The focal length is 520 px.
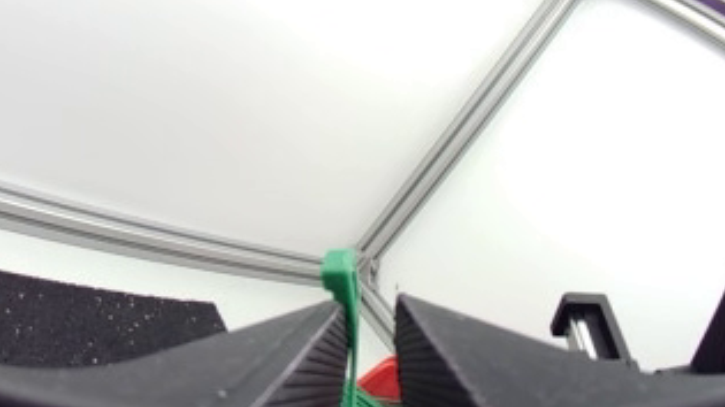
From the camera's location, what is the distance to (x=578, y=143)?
79.8 cm

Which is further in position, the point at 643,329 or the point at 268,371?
the point at 643,329

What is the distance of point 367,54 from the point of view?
0.71m

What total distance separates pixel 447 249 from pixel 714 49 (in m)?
0.58

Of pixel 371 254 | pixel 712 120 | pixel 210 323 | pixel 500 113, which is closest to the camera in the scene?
pixel 210 323

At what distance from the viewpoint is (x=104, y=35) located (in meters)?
0.48

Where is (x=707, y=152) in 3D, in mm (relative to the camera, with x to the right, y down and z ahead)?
(522, -68, 664)

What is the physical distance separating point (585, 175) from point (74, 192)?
743mm

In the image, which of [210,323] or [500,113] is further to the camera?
[500,113]

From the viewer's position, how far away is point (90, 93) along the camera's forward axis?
0.52m

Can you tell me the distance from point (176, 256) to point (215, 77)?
25.6 centimetres

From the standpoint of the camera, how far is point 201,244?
710 millimetres

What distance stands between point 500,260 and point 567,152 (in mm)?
211

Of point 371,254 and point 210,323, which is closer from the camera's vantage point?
point 210,323

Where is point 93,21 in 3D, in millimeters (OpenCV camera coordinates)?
(-281, -184, 466)

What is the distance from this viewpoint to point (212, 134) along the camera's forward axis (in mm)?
652

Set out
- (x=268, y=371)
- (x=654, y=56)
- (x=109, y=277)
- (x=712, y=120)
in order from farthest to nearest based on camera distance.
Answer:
(x=654, y=56), (x=712, y=120), (x=109, y=277), (x=268, y=371)

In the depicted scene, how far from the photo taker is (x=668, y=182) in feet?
2.29

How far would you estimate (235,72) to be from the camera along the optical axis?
24.05 inches

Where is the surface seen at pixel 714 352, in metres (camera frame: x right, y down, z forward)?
(0.103, 0.046, 0.124)

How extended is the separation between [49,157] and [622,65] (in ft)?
2.80

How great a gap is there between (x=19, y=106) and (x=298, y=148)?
398mm

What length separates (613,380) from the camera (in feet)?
0.16
